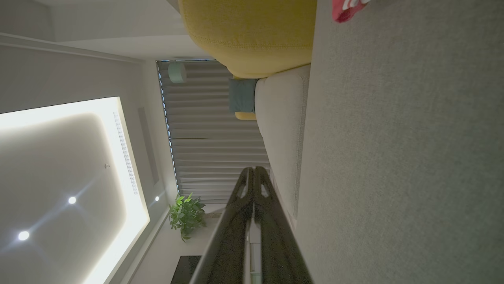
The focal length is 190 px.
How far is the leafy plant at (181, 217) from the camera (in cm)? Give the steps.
Real span: about 59.8 cm
Edge pixels: (170, 218), (203, 216)
Apparent span = sqrt((203 - 170)^2 + (218 - 216)^2) = 33 px
Distance = focal length * real span / apparent span = 190 * 59.8 / 33 = 344.3 cm
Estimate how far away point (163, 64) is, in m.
3.410
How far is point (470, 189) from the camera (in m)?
0.103
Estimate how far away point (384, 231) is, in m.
0.169
